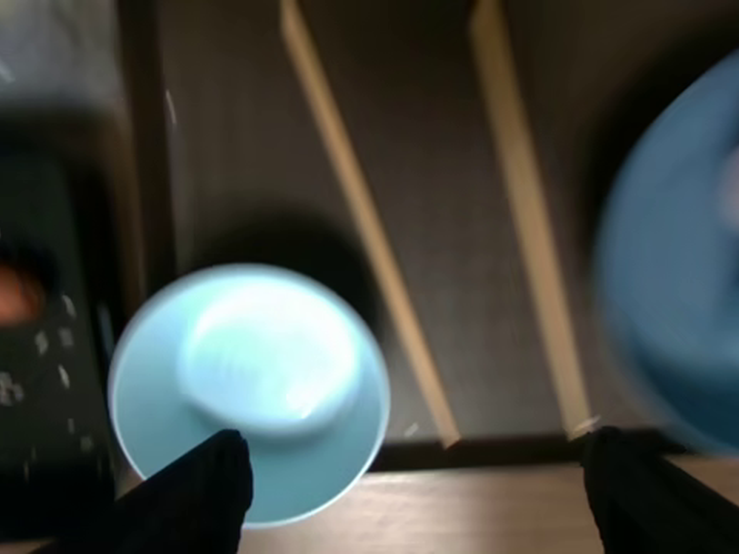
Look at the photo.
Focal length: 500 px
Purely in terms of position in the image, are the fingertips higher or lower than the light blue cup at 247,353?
In the image, the fingertips appear lower than the light blue cup at 247,353.
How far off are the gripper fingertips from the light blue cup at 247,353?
18 cm, roughly.
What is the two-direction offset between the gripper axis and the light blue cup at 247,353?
It's 9 cm to the left and 8 cm down in the gripper's frame.
